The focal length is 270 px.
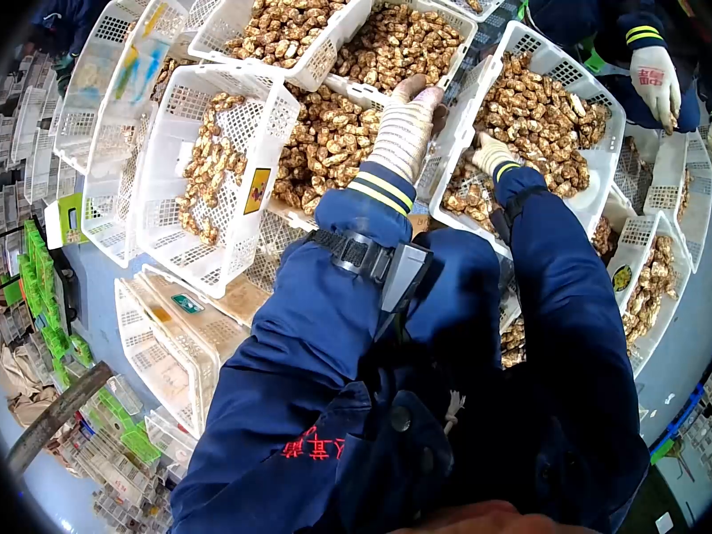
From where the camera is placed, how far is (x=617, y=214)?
588 mm

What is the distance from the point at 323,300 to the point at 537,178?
0.387 meters

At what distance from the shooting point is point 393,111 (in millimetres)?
250

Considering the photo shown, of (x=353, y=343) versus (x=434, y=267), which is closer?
(x=353, y=343)

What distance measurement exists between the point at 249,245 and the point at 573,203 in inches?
31.01

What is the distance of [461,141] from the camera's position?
1.312 ft

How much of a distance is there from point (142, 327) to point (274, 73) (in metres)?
1.007

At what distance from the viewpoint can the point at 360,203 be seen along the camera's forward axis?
0.769 ft

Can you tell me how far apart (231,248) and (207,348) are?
0.309 metres

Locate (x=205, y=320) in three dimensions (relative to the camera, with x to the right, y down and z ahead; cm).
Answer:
(-45.4, 16.0, 72.0)

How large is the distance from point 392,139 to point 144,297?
83.3 centimetres

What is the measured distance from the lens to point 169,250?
0.608 meters

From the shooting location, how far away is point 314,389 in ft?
0.779

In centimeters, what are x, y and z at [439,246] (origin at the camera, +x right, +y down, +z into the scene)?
(13.0, -3.1, 41.1)

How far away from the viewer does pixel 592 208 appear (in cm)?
41.4

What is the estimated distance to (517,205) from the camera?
0.374 m

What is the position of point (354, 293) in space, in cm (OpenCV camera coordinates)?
(-0.2, 2.4, 24.9)

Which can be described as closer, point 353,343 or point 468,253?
point 353,343

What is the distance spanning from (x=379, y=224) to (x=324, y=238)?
0.058 metres

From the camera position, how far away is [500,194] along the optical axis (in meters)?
0.408
